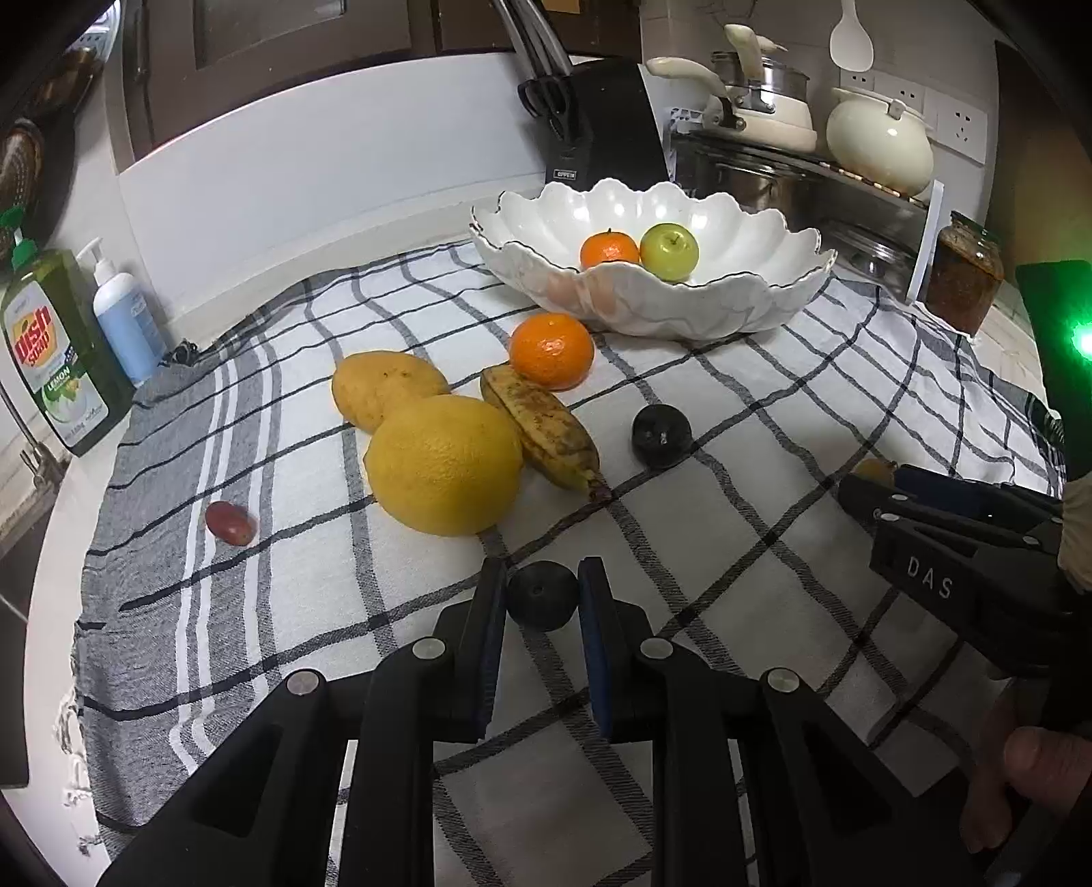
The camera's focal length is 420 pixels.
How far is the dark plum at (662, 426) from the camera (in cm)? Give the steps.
True size ≈ 3.0 cm
Opposite edges: (662, 403), (662, 470)
Size in pixels = 470 - 403 = 67 px
Depth = focal length * true size / size in pixels = 420 * 3.0 / 67 = 18.8 cm
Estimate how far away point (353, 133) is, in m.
0.330
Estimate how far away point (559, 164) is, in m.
0.423
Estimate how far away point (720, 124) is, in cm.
40.1
